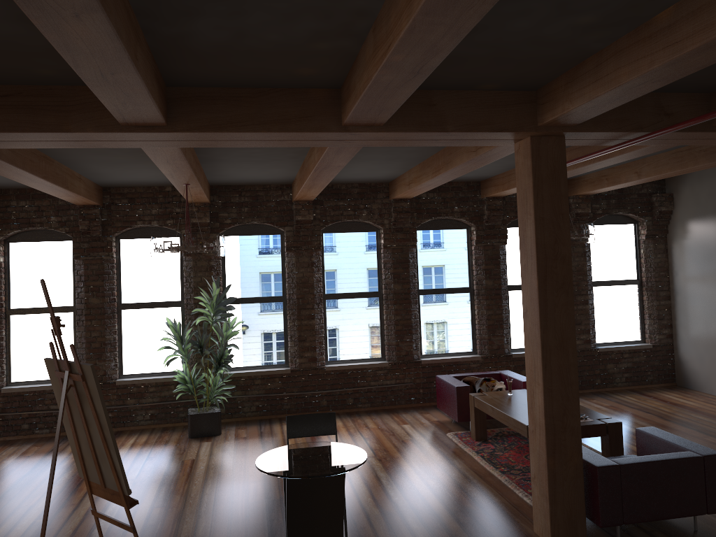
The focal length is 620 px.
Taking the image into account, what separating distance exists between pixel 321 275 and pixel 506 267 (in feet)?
9.70

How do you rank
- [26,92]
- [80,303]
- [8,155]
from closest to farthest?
[26,92], [8,155], [80,303]

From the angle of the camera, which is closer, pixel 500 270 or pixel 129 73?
pixel 129 73

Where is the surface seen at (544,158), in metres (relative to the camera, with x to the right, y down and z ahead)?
(1.42, -0.62, 4.73)

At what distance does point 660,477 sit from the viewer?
464cm

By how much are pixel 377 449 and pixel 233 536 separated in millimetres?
2523

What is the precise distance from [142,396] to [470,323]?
4.98 metres

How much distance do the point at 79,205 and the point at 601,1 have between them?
7.38 metres

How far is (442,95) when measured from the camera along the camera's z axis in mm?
4480

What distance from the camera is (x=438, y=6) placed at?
2.38 meters

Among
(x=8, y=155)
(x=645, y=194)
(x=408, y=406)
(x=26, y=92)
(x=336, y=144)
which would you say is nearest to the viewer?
(x=26, y=92)

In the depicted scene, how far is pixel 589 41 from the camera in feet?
11.8

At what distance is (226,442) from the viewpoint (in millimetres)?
7757

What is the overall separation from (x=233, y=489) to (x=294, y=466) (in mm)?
2622

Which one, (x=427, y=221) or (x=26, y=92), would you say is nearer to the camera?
(x=26, y=92)

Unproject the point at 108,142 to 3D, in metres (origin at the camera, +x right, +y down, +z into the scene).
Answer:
(-1.76, -0.69, 4.36)

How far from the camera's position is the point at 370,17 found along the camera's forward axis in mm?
3125

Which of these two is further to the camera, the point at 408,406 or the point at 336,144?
the point at 408,406

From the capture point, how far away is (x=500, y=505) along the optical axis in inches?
214

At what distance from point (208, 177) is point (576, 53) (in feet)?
18.1

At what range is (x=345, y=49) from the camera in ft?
11.7

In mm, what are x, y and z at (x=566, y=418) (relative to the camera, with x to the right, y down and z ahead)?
(1563, 1342, 4654)

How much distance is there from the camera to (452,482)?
6050 mm
